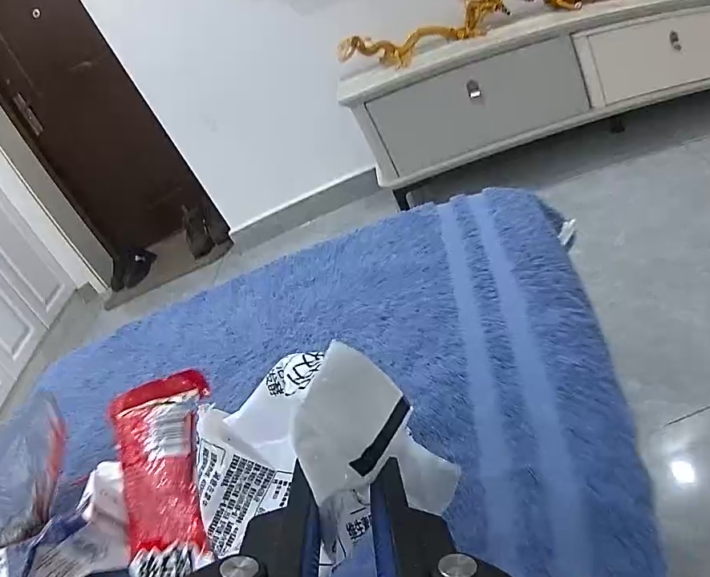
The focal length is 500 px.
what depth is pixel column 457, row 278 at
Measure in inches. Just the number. 12.2
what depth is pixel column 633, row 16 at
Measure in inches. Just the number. 40.9
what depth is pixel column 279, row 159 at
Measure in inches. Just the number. 63.6
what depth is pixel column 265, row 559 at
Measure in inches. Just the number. 3.0
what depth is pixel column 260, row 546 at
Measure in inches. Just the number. 3.2
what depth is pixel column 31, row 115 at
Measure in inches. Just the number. 79.7
